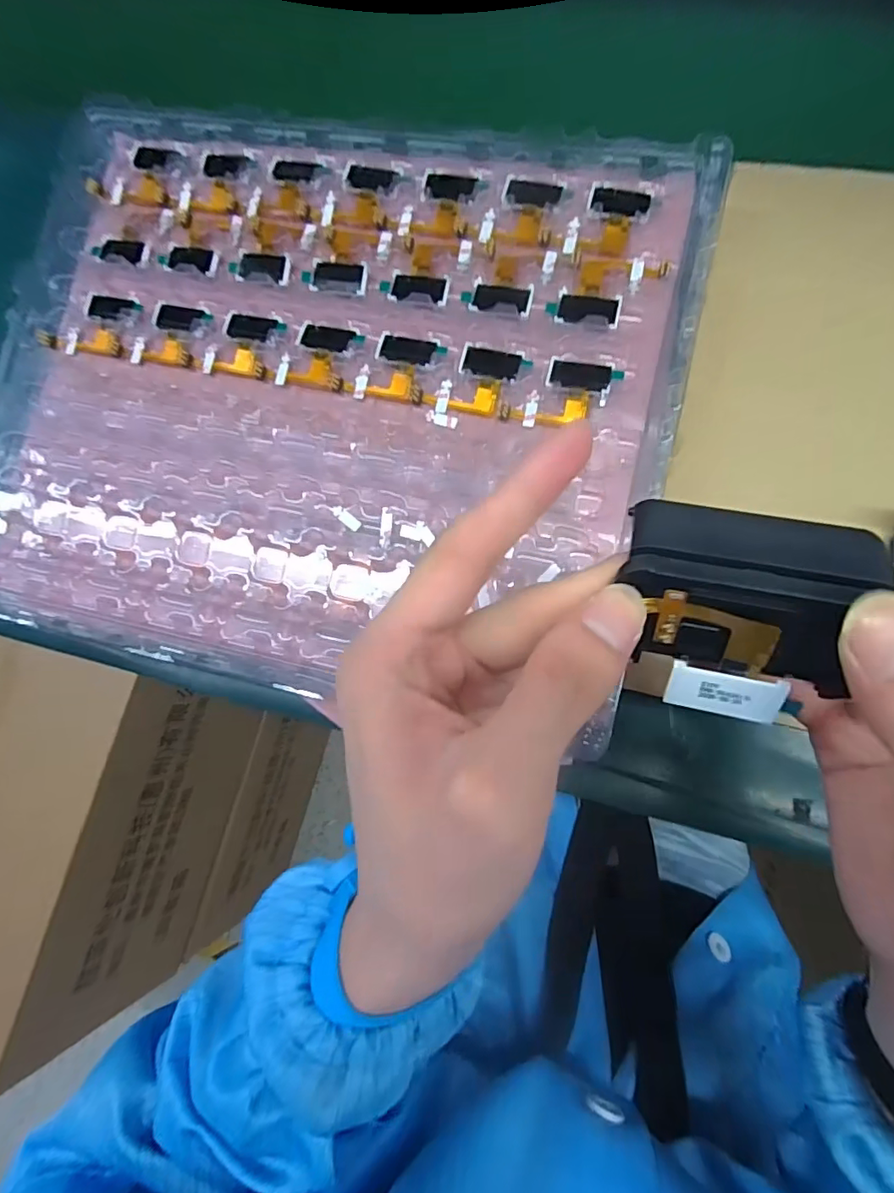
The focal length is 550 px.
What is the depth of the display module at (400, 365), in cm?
28.5
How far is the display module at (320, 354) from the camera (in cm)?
29.0
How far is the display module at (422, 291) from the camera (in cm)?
28.8
